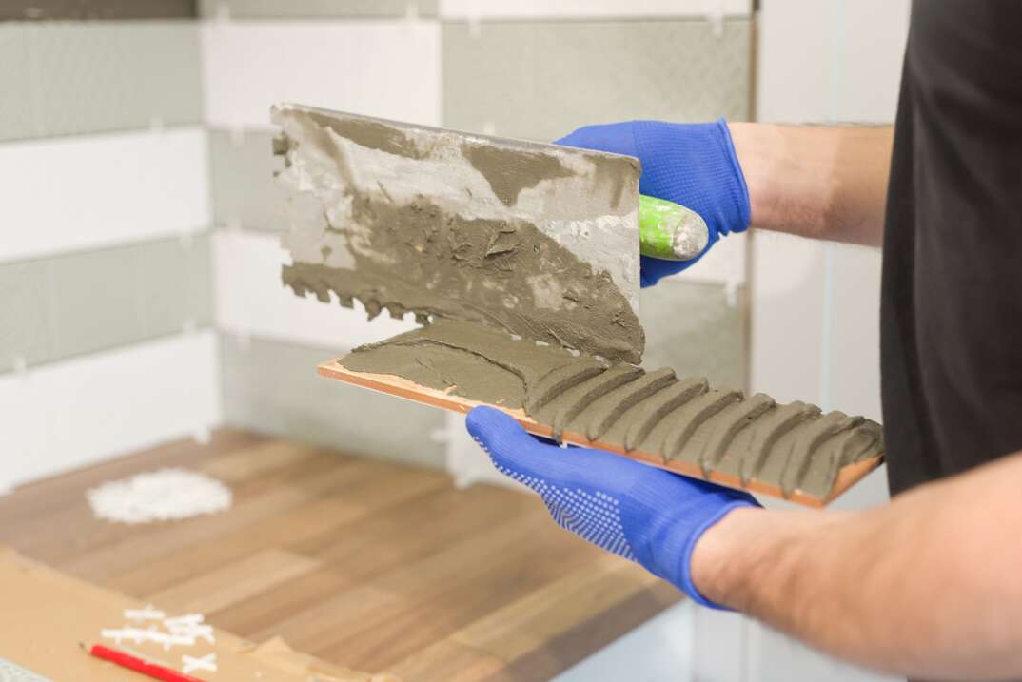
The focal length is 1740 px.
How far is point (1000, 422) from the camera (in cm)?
118.2
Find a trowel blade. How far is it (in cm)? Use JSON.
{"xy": [465, 226], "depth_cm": 144.9}
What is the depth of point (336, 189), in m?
1.513
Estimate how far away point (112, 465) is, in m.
2.054
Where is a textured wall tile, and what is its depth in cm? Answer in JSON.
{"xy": [593, 74], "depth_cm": 175.9}
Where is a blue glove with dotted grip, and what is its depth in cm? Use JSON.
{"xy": [611, 496], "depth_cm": 125.6}
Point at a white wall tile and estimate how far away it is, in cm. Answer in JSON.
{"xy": [321, 69], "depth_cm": 199.5}
